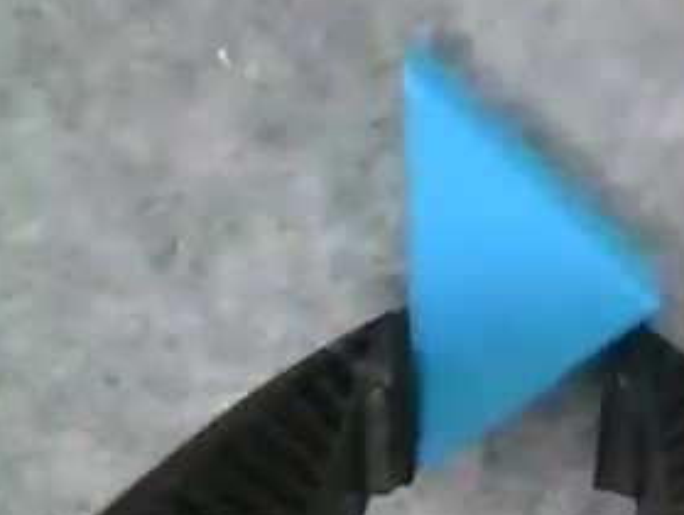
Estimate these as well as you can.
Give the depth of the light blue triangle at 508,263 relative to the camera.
105 millimeters
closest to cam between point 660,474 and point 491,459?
Point 660,474
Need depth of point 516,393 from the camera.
112 millimeters
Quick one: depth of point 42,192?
118 millimeters
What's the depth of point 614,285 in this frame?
104 millimeters
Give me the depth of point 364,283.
119 millimeters
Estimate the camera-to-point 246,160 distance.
113 millimeters
